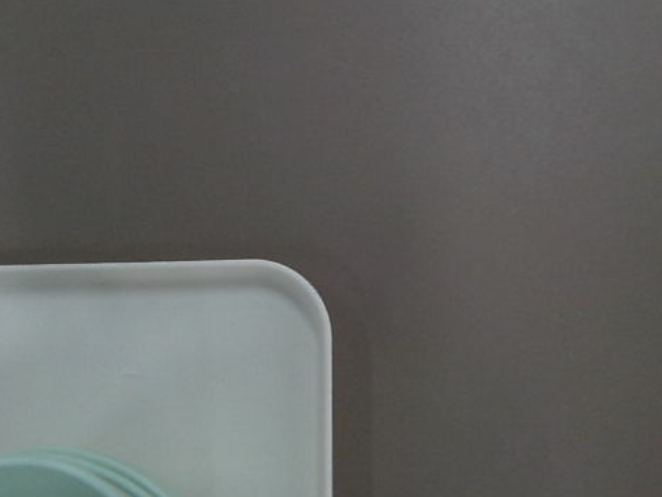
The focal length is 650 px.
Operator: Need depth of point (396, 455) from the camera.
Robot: 0.277 m or so.
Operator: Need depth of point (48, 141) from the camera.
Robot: 0.310 m or so.
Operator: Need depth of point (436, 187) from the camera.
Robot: 0.293 m or so.
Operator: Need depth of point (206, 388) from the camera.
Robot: 0.286 m or so.
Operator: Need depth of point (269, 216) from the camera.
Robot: 0.297 m or so.
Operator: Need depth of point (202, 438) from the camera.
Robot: 0.283 m or so.
